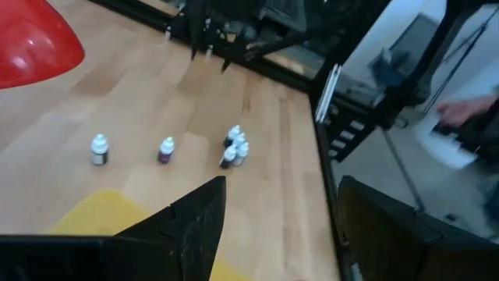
[request] If the white cap at column 99, row 143 were stacked directly on top of the small dark food coloring bottle at column 229, row 153, which way would the white cap at column 99, row 143 have to shift sideways in the image: right or left?
[reply] right
[request] Reading the photo right to left like a line of Arabic text, do you come to the white cap at column 99, row 143 before or after the photo's centre?
[reply] after
